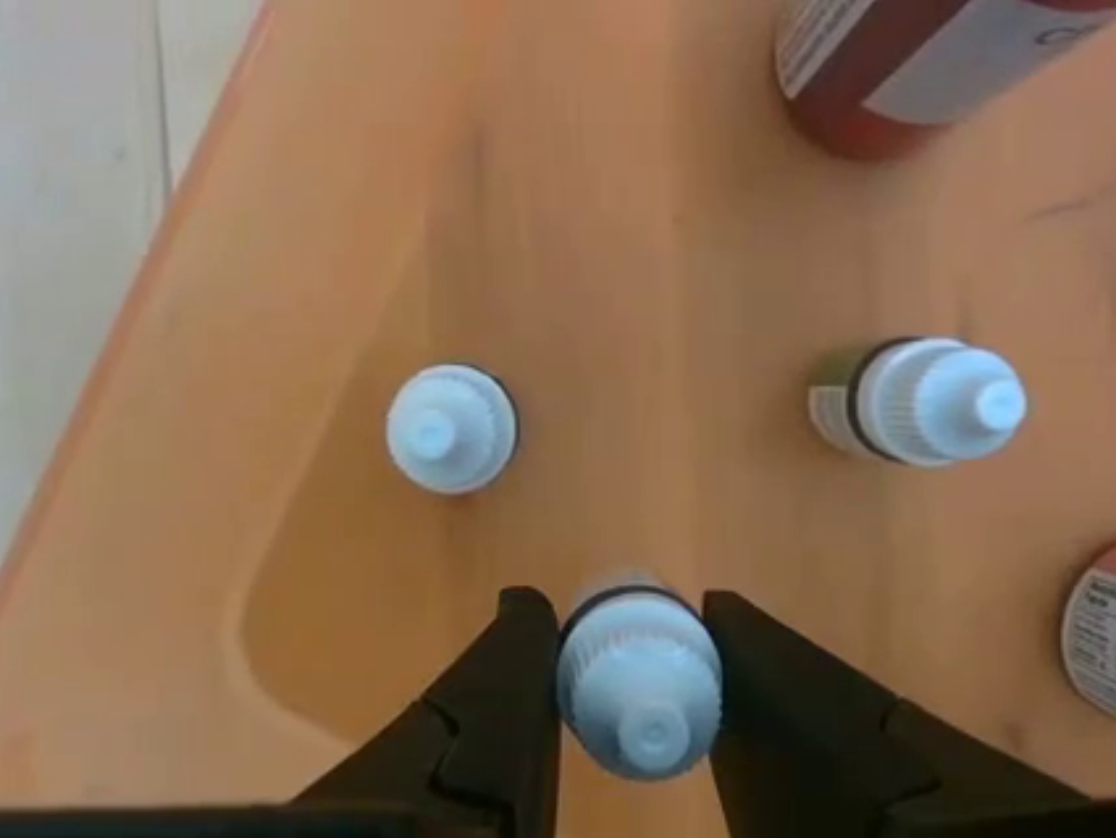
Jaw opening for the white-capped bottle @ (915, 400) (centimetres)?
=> 1.8 centimeters.
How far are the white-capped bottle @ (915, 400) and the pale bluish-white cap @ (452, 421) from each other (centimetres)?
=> 6.1 centimeters.
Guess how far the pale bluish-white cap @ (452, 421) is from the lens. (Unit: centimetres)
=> 10.8 centimeters.
